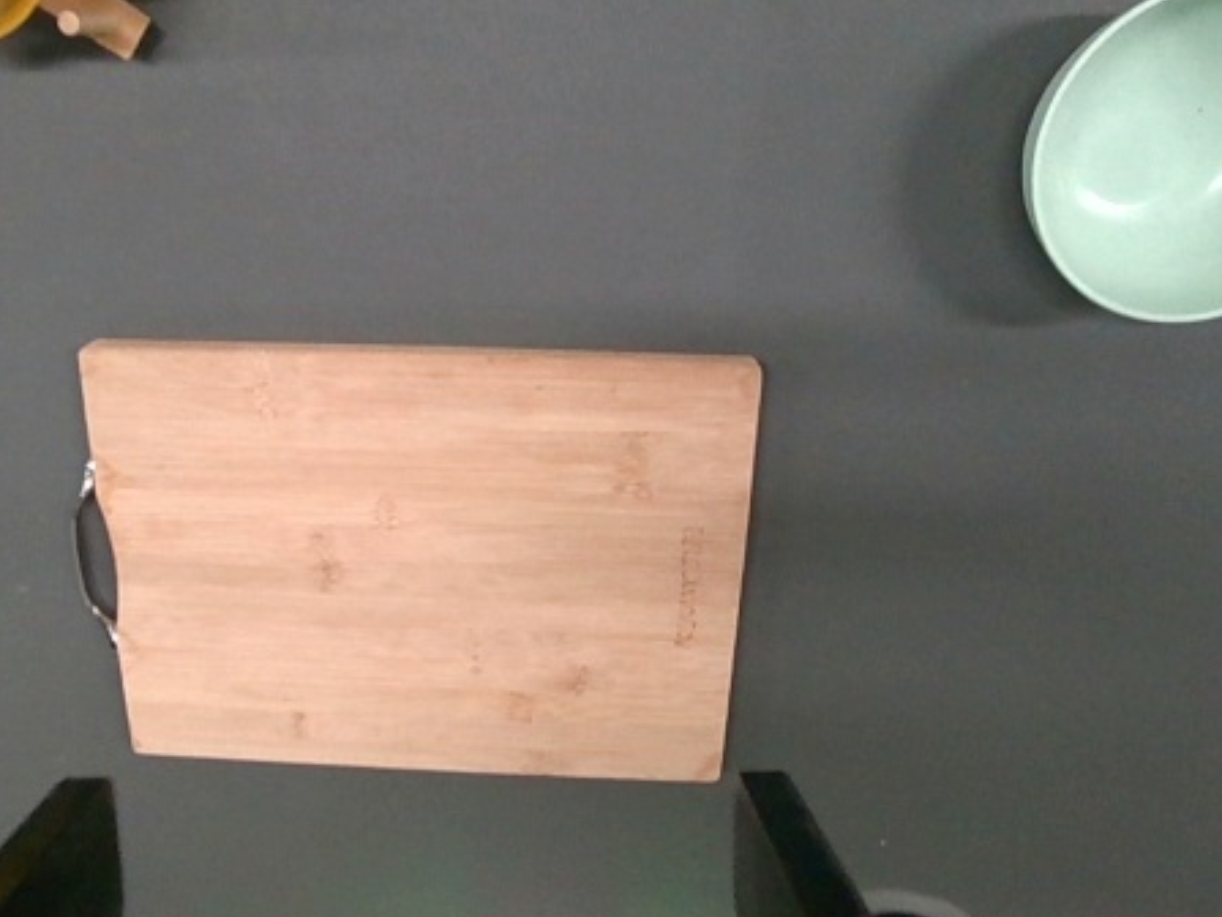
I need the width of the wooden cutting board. Approximately 32.3 cm
